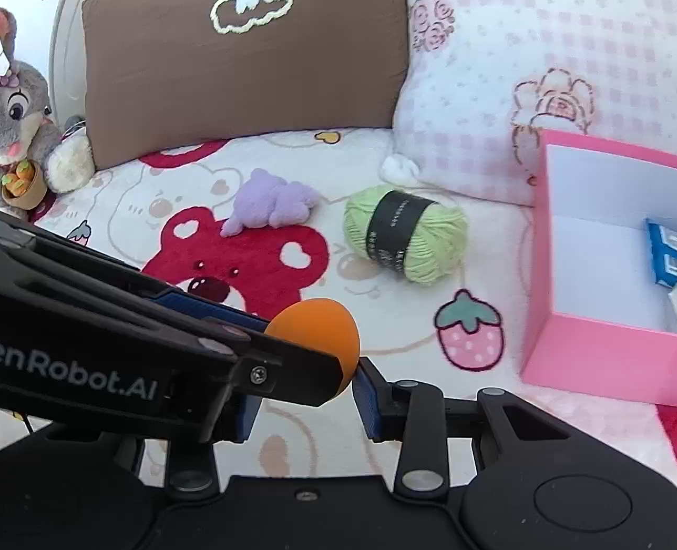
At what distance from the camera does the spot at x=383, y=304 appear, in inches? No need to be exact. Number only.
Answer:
14
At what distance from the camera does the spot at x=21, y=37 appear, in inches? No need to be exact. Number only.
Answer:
31
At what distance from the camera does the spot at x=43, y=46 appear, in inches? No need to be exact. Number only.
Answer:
31
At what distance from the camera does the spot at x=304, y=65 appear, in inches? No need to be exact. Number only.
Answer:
18
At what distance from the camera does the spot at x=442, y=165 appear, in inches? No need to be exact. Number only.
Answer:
16
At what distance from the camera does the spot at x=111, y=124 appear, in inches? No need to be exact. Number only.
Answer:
23
